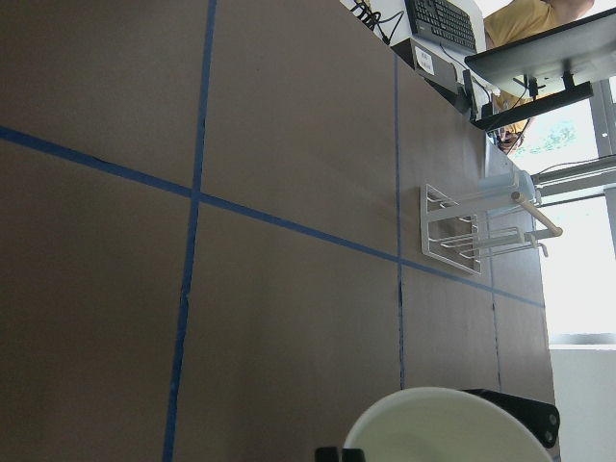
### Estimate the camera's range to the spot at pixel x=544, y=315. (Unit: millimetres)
Somewhere near 1282 mm.

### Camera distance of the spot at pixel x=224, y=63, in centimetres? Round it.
The depth is 52 cm.

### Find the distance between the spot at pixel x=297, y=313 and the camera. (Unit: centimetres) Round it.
The depth is 54 cm.

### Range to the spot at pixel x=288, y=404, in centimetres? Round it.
About 51 cm from the camera.

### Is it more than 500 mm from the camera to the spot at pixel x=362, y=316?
yep

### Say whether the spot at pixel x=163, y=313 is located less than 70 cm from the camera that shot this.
yep

